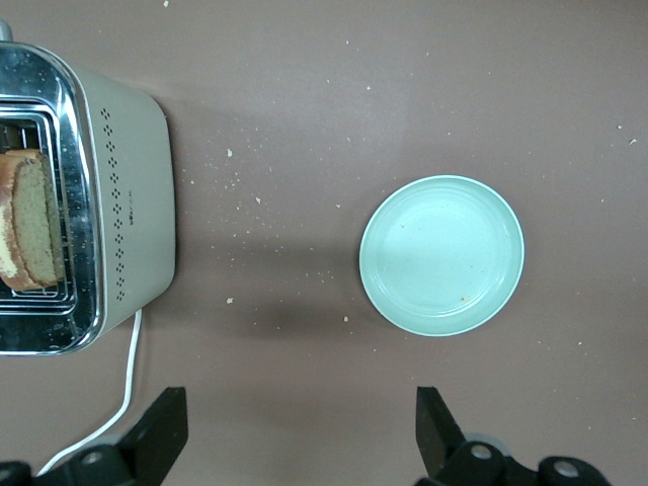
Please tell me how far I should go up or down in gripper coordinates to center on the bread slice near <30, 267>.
For the arm to point straight at the bread slice near <30, 267>, its up/down shift in gripper coordinates is 3.8 cm up.

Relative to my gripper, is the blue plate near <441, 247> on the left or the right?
In the photo, the blue plate near <441, 247> is found to the right of the gripper.

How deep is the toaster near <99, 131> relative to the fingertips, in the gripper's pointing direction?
The axial distance from the jaws to the toaster near <99, 131> is 16.1 cm.

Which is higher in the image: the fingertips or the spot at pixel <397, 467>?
The fingertips are higher in the image.

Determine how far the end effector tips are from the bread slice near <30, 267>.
The gap from the gripper tips to the bread slice near <30, 267> is around 23.6 cm.

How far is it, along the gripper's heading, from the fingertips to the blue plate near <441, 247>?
Looking down the gripper's axis, the fingertips are behind the blue plate near <441, 247> by 32.8 cm.

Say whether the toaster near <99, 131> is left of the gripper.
Yes

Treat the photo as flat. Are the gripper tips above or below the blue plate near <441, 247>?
In the photo, the gripper tips are below the blue plate near <441, 247>.

